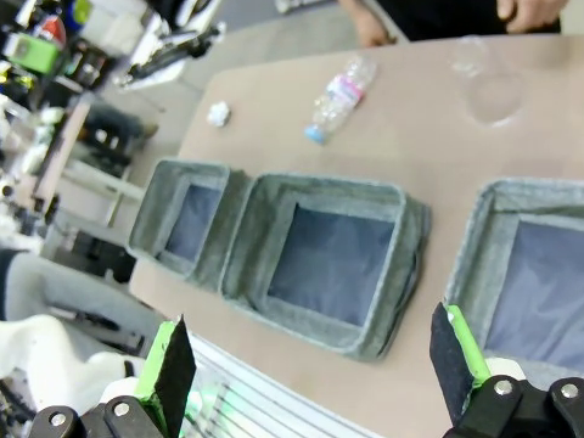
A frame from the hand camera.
Prompt: How far off is the point at (251, 351) from whoever took this picture? No need to be exact.
Response: 72 centimetres.

Prompt: I'd like to know which is nearer the camera: the point at (405, 0) or the point at (425, 142).
Response: The point at (425, 142).

Prompt: Depth to the point at (505, 392), please. No need to be exact.
Response: 9 centimetres.

Prompt: Judging by depth only, is the point at (476, 228) nearer to the viewer than the point at (107, 346)?
Response: Yes.

Prompt: Checking: how far is the point at (138, 135) from my camera right now? No need to be exact.
Response: 345 centimetres.

